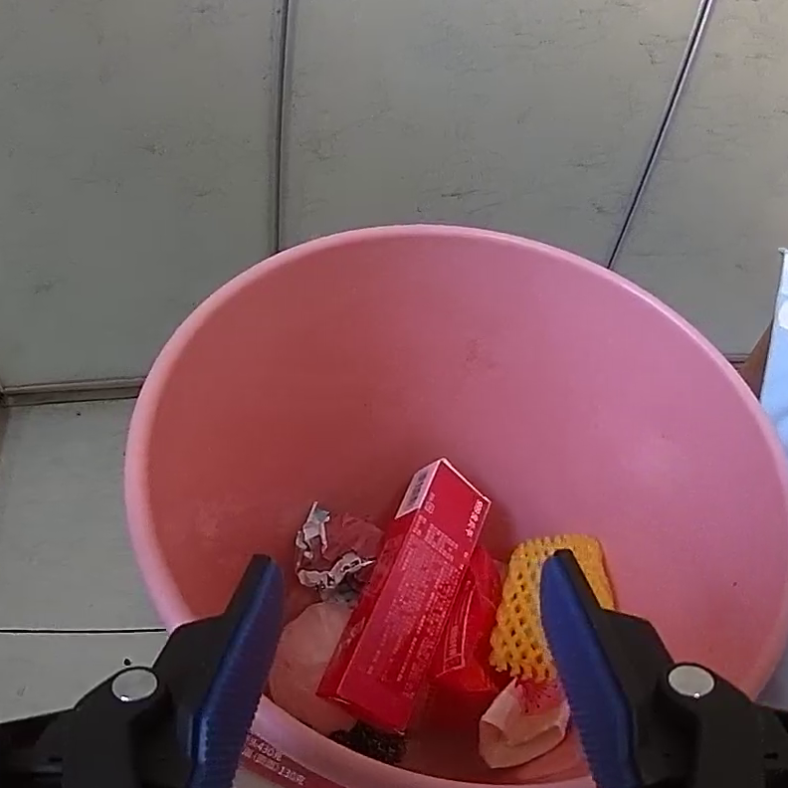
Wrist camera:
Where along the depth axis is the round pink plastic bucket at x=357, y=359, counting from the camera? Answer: 28.5 centimetres
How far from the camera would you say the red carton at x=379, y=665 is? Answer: 25.7 centimetres
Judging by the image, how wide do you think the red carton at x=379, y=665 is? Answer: 4.3 centimetres
